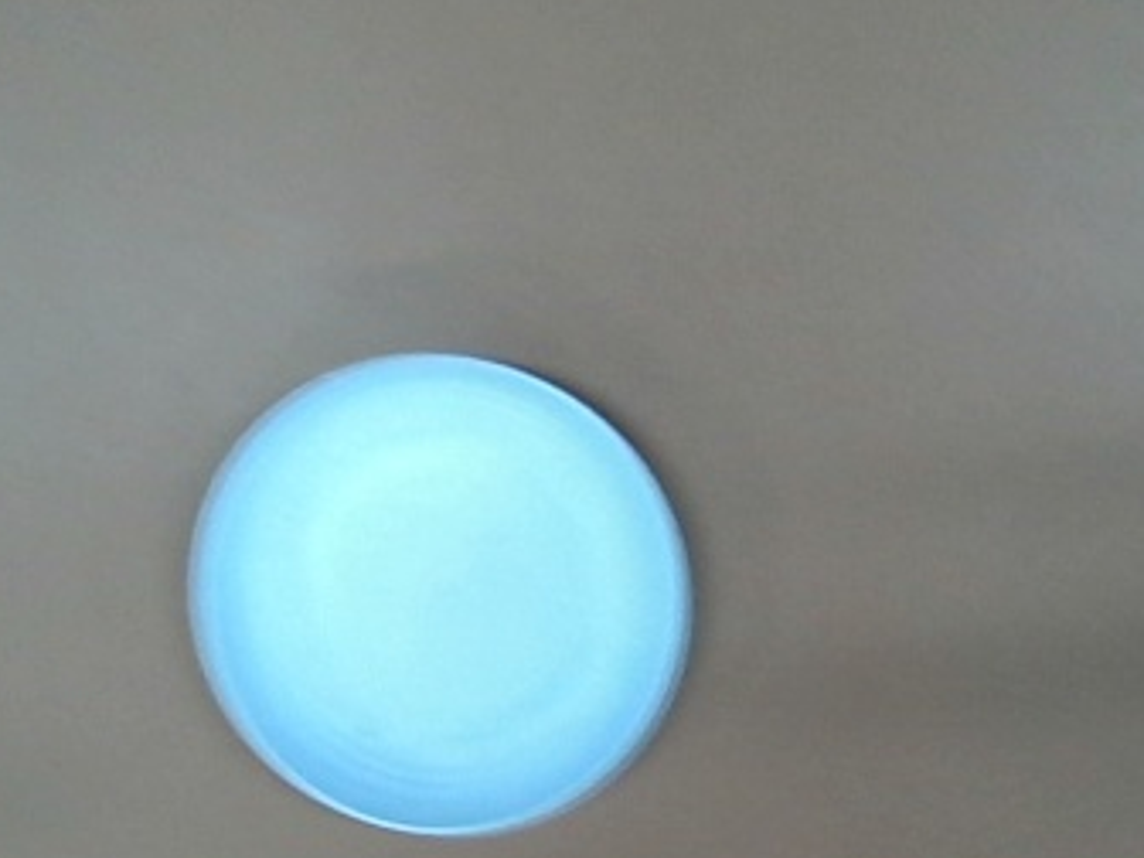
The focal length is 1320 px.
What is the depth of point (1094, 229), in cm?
53.8
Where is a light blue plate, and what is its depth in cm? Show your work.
Pixel: (437, 556)
Opposite edges: (192, 594), (689, 594)
Size in pixels = 689 - 192 = 497 px
Actual size ≈ 20.4 cm
Distance from the camera = focal length × actual size / size in pixels = 1320 × 20.4 / 497 = 54.2 cm
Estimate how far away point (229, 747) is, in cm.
57.7
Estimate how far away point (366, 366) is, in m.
0.53
